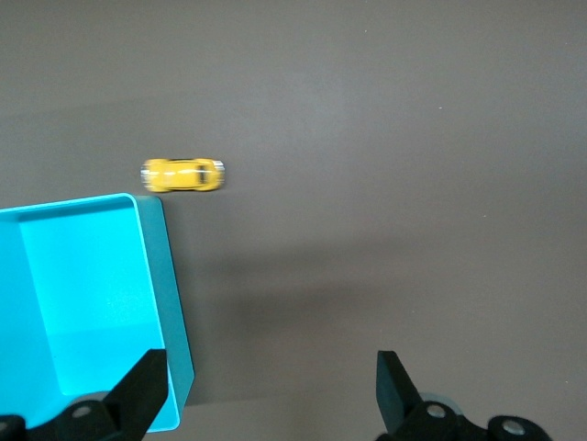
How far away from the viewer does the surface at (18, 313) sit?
0.514 m

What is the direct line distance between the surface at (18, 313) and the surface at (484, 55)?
0.767 m

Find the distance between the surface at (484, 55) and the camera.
0.500 m

